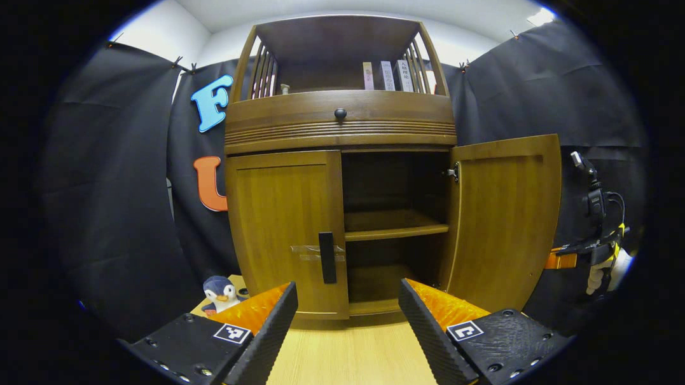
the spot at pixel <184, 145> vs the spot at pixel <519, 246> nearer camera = the spot at pixel <519, 246>
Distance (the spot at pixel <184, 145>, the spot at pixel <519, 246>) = 1.246 m
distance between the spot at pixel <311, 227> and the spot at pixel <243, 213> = 0.160 m
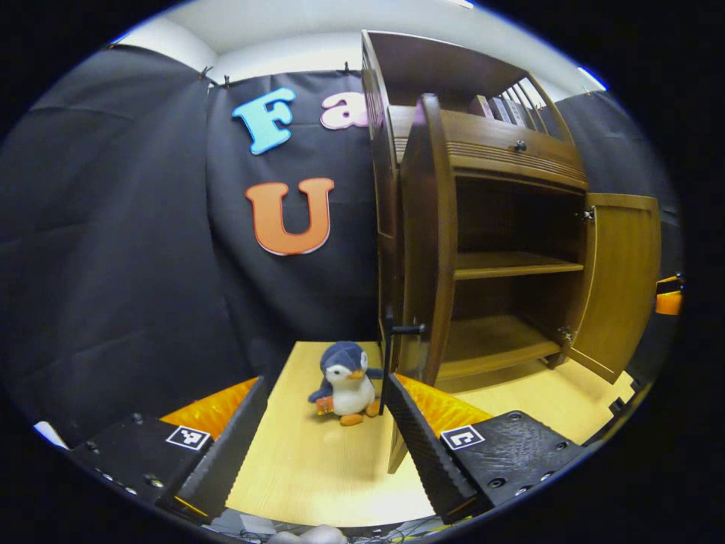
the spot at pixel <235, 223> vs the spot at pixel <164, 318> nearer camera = the spot at pixel <164, 318>
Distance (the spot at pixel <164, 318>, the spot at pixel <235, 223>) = 0.429 m
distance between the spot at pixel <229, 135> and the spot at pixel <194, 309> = 0.699 m
